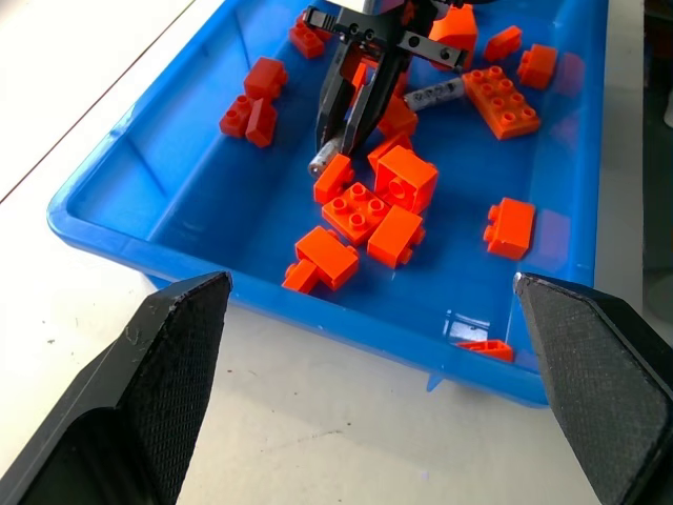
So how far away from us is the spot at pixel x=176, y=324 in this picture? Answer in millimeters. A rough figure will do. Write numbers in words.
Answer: seventy-one millimetres
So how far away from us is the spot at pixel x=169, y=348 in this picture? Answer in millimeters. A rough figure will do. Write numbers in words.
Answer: sixty-nine millimetres
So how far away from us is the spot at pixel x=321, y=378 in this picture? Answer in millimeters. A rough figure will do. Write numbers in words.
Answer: two hundred eight millimetres
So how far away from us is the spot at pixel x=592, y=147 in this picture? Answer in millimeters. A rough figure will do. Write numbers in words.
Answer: two hundred three millimetres
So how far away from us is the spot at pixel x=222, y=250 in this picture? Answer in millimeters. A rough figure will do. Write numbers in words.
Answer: two hundred thirty-five millimetres
